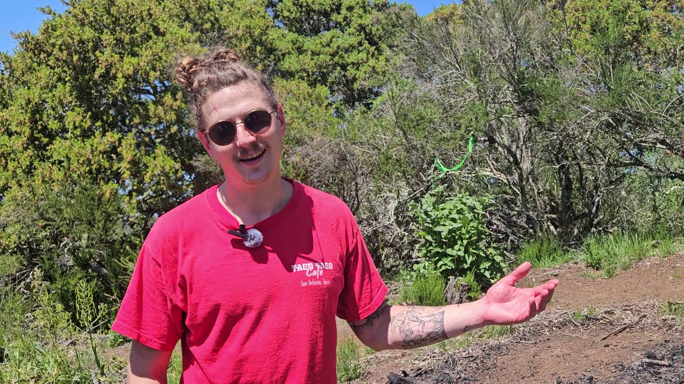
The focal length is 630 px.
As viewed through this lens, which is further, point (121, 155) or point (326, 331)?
point (121, 155)

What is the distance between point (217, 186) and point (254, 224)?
0.75 feet

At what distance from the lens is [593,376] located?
3.82 metres

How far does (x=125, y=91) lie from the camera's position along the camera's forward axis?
13267 mm

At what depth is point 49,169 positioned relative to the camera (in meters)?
11.1

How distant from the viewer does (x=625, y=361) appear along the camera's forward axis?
13.2 ft

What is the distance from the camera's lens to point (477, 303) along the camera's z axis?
194 centimetres

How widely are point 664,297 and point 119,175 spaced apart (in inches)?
400

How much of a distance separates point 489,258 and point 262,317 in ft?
17.4

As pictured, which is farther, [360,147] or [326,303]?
[360,147]

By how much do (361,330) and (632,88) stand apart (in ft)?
19.7

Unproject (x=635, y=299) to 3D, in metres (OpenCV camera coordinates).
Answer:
(2.47, 0.91, 5.24)

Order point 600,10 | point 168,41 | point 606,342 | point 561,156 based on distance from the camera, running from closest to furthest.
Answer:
point 606,342 < point 561,156 < point 600,10 < point 168,41

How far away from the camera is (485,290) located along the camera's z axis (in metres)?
6.53

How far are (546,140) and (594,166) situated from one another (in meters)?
0.96

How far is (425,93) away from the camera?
8986 millimetres

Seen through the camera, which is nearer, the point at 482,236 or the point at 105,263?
the point at 482,236

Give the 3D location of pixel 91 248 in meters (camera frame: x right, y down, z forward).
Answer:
(-3.63, 0.82, 9.14)

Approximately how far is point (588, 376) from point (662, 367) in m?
0.47

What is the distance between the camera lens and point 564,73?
26.0 ft

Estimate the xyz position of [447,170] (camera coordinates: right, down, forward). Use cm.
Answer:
(133, -27, 784)

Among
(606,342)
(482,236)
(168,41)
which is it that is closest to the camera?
(606,342)

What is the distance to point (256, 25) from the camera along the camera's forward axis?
17.5m
